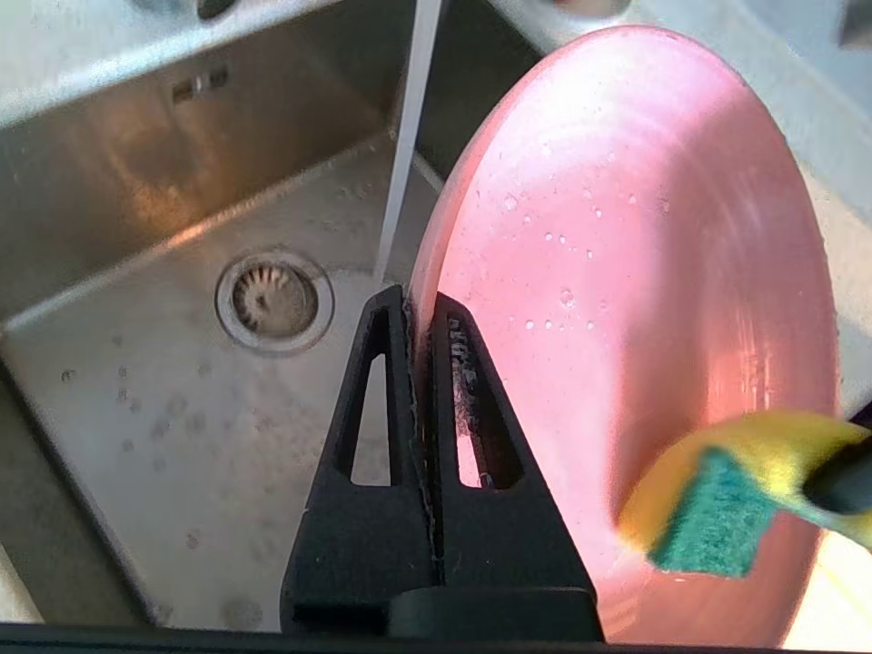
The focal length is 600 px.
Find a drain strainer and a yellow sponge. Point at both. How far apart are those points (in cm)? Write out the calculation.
Drain strainer: at (274, 293), depth ≈ 59.7 cm
Yellow sponge: at (799, 446), depth ≈ 17.7 cm
Gap in the image plane ≈ 22.2 cm
Depth gap = 59.7 - 17.7 = 42.0 cm
Total distance = √(gap in the image plane² + depth gap²) = √(22.2² + 42.0²) = 47.5 cm
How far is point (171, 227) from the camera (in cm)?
58.4
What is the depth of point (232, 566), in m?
0.49
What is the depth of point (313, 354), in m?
0.58
